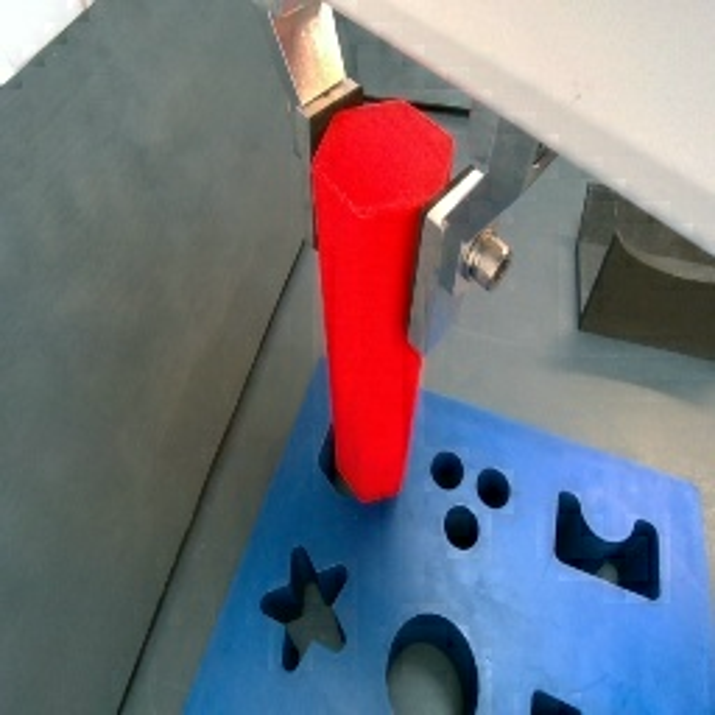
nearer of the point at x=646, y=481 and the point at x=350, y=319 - The point at x=350, y=319.
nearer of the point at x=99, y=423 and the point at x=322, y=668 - The point at x=322, y=668.
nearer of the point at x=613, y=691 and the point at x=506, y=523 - The point at x=613, y=691.
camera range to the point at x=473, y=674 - 213 mm.
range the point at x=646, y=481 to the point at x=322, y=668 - 193 mm.
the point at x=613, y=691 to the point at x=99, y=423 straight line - 294 mm.
